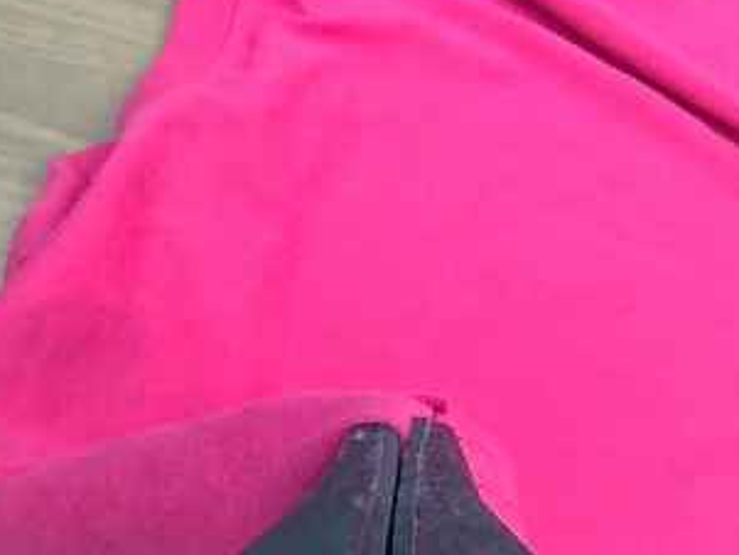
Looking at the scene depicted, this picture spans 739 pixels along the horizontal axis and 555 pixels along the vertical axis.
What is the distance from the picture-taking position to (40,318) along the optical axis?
270 mm

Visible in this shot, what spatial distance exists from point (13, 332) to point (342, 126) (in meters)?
0.130

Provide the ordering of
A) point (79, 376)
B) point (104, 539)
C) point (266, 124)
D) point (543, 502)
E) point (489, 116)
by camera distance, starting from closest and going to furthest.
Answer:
point (104, 539) → point (79, 376) → point (543, 502) → point (266, 124) → point (489, 116)

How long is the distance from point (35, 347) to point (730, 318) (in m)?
0.241

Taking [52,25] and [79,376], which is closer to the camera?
[79,376]

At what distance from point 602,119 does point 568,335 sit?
0.094 metres

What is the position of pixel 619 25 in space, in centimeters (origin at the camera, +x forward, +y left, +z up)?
(38.1, -10.0, 10.0)

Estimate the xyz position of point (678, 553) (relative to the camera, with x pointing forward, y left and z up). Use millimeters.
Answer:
(306, -102, -91)

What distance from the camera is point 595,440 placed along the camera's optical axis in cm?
31.5

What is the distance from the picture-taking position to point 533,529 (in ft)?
0.974

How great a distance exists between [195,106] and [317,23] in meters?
0.061

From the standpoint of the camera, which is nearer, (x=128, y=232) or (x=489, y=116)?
(x=128, y=232)

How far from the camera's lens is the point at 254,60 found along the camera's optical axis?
0.333 meters

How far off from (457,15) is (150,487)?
23.7cm

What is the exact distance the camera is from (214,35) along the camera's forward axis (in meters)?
0.332

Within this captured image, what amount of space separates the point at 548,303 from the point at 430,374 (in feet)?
0.174

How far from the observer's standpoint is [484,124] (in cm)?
35.5

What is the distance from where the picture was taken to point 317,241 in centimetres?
31.7

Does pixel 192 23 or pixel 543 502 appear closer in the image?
pixel 543 502

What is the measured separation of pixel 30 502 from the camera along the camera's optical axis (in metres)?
0.212

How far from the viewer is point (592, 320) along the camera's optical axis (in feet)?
1.096

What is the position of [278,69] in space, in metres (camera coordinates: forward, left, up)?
(0.334, 0.030, 0.070)

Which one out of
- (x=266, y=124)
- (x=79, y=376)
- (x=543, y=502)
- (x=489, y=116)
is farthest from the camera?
(x=489, y=116)
